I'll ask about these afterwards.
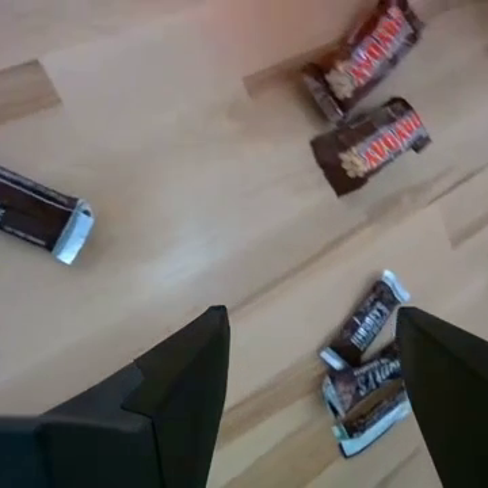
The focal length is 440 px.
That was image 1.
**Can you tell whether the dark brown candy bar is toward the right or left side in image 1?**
right

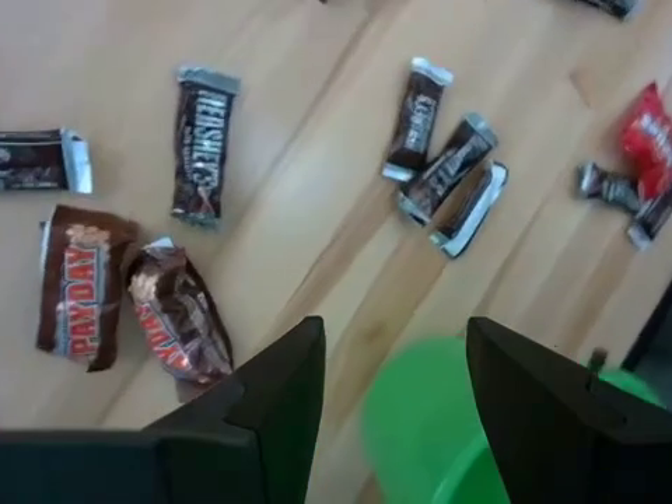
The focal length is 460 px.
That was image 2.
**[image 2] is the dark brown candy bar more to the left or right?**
left

